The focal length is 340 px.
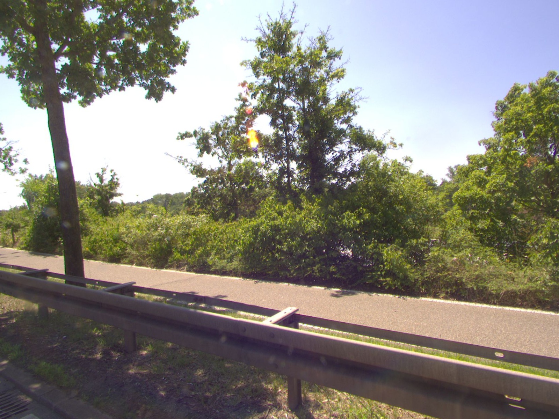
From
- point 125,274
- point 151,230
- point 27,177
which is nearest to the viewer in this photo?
point 125,274

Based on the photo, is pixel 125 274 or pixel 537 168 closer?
pixel 537 168

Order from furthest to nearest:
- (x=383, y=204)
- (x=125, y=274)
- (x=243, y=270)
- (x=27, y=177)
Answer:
(x=27, y=177)
(x=125, y=274)
(x=243, y=270)
(x=383, y=204)

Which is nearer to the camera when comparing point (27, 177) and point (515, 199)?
point (515, 199)

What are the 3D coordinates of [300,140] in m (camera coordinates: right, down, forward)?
(0.56, -1.79, 9.37)

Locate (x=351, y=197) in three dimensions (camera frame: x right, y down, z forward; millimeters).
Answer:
(1428, -226, 6784)

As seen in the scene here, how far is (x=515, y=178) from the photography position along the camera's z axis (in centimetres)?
683

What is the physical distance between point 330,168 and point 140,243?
5.94m

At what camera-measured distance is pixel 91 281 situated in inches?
279

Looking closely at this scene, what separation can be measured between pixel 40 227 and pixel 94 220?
2011 millimetres

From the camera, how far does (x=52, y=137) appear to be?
5304 millimetres

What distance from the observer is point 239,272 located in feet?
24.4

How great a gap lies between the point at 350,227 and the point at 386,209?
32.2 inches

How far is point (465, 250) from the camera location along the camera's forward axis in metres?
5.63

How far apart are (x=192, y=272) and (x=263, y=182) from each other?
3.42 meters

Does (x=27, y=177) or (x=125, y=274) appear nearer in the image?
(x=125, y=274)

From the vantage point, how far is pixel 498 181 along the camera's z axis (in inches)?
299

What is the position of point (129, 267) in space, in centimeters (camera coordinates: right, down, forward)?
(-393, 147, 890)

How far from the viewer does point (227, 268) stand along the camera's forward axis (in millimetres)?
7514

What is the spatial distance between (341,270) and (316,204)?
1.92 meters

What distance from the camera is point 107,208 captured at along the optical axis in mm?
19476

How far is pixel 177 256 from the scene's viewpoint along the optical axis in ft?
28.2

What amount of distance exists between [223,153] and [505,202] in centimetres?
1269
